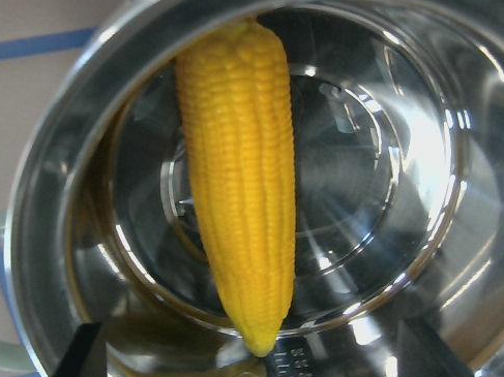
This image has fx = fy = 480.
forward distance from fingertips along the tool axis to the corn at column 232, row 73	41 millimeters
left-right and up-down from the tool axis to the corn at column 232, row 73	left by 4 millimeters, then up by 89 millimeters
